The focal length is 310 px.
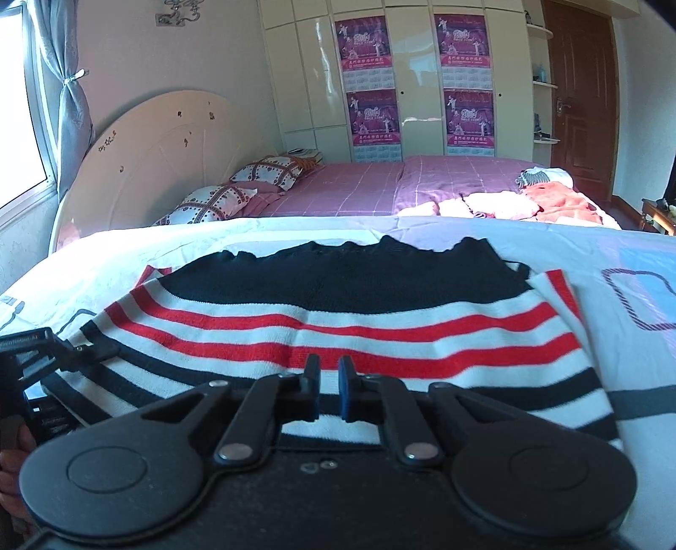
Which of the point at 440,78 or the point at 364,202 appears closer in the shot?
the point at 364,202

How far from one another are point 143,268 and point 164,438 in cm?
44.7

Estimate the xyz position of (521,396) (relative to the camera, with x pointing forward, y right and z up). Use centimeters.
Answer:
(15.5, 11.2, -6.3)

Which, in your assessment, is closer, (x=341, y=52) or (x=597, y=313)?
(x=597, y=313)

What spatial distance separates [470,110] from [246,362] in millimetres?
2497

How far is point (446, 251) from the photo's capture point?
32.1cm

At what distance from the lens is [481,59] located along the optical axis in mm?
1694

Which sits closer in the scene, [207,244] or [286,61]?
[207,244]

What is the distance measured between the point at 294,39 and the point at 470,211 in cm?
206.1

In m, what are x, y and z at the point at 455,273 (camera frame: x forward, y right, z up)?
(0.280, 0.115, 0.014)

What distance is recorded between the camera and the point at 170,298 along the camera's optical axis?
0.30m

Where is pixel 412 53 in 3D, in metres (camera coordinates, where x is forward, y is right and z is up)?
(1.813, 0.590, 1.726)

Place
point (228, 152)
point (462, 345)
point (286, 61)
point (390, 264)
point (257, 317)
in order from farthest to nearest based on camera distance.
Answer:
point (286, 61)
point (228, 152)
point (390, 264)
point (257, 317)
point (462, 345)

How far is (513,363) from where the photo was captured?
177 millimetres

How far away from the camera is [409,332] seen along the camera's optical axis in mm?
225

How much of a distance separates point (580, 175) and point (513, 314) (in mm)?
3279

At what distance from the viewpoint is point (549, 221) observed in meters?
0.91

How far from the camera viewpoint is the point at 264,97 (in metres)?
2.10

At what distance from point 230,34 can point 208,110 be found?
29.34 inches

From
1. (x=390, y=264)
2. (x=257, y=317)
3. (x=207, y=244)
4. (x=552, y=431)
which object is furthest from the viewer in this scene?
(x=207, y=244)

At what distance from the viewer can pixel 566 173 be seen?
3.728 feet

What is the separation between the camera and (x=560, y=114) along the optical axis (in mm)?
2016

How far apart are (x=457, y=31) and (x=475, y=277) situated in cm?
241.9
